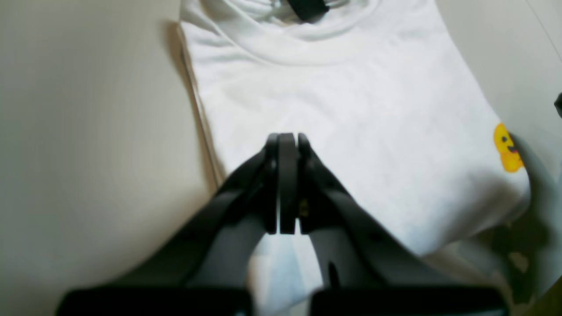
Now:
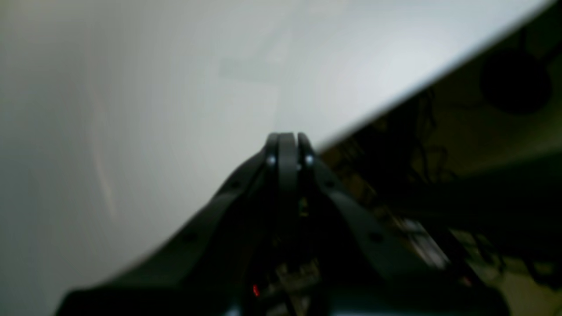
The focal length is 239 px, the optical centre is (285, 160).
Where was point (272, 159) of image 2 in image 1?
on the gripper
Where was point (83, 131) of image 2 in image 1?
out of view
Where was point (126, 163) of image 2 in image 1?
out of view
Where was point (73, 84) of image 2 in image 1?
out of view
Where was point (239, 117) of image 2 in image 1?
out of view
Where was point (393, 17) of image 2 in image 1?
out of view
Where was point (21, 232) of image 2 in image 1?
out of view
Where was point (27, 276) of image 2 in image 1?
out of view
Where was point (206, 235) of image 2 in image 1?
on the gripper
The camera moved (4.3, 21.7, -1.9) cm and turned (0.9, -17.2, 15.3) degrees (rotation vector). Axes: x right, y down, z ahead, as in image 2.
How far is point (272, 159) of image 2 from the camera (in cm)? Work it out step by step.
Match in image 1: it moves with the camera, so can't triangulate
Depth ≈ 10.1 cm
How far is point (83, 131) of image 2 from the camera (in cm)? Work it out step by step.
Match in image 1: out of view, so can't triangulate
Depth ≈ 24.4 cm
